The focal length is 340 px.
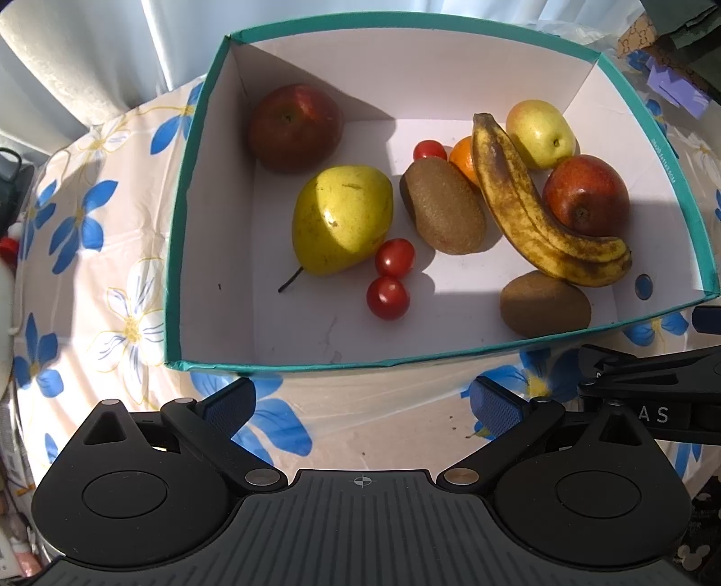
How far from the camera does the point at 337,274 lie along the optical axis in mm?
224

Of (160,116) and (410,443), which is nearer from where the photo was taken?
(410,443)

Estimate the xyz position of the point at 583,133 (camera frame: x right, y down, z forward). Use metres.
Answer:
(0.196, -0.145, 0.223)

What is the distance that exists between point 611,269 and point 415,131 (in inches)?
7.37

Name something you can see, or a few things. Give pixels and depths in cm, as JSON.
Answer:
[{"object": "dark red apple", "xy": [293, 126], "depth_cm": 19.5}, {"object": "pear", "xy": [339, 219], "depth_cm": 17.7}]

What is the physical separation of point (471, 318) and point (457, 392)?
5.0 centimetres

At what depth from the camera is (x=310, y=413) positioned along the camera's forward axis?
20.3 cm

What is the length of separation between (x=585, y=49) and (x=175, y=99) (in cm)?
39.0

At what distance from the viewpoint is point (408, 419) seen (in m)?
0.202

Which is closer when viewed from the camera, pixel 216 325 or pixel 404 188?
pixel 216 325

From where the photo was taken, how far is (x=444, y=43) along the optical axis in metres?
0.179

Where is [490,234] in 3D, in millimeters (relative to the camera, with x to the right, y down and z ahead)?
(94, -46, 231)

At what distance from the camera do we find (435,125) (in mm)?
258

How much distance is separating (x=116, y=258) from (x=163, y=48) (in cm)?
22.0

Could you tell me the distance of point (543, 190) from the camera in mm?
214

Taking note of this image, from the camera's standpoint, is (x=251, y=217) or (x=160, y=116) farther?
(x=160, y=116)

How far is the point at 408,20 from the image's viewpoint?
0.163m

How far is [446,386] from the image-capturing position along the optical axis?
8.15 inches
